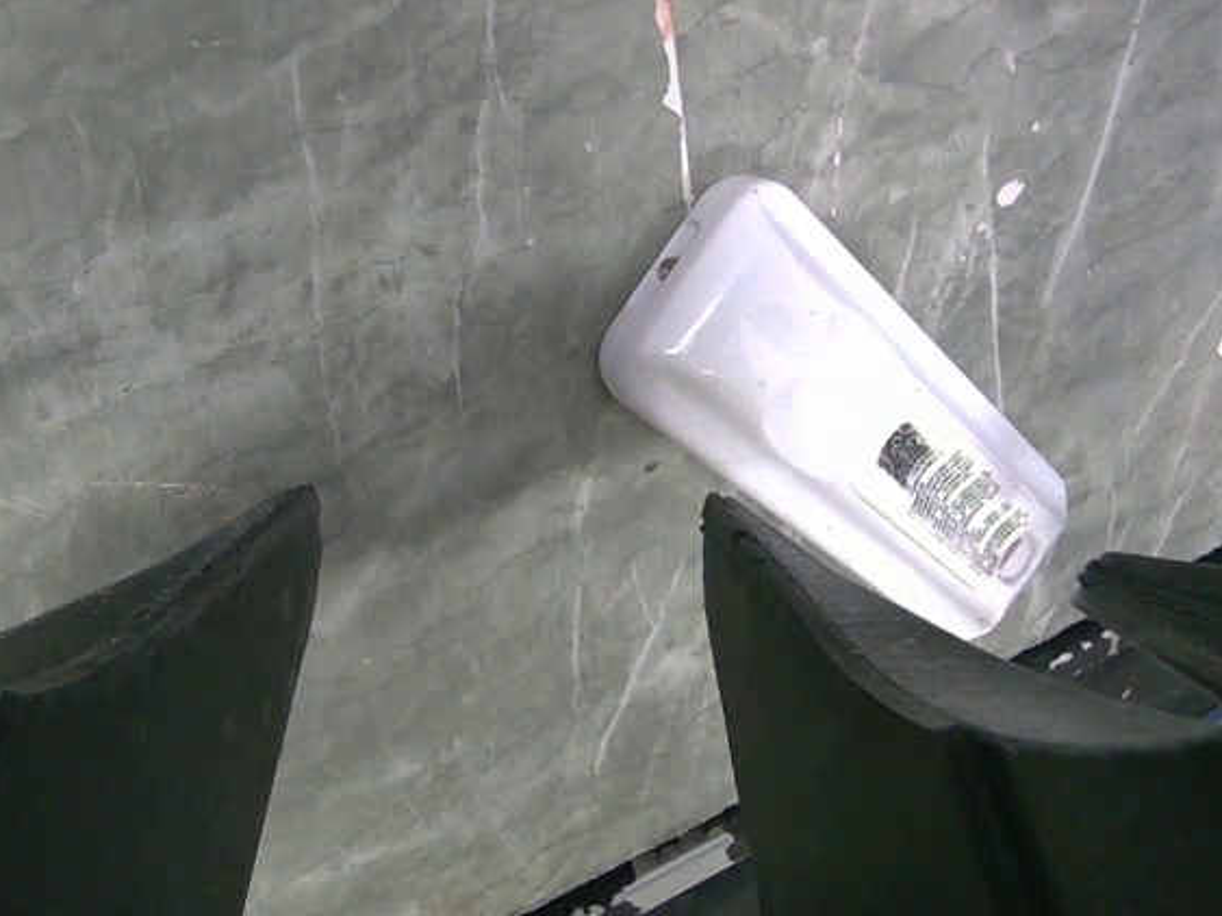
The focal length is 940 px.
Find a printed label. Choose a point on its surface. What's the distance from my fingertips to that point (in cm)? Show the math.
Where the fingertips would meet: pixel (508, 511), depth: about 14.9 cm
Printed label: pixel (960, 504), depth: about 19.8 cm
Ahead = object depth - fingertip depth = 19.8 - 14.9 = 4.9 cm
Right of the fingertips: about 9.4 cm
Down from the fingertips: about 0.5 cm
Distance = sqrt(ahead^2 + right^2 + down^2) = sqrt(4.9^2 + 9.4^2 + 0.5^2) = 10.6 cm
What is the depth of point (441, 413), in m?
0.17
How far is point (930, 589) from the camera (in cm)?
20.8
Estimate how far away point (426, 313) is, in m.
0.16
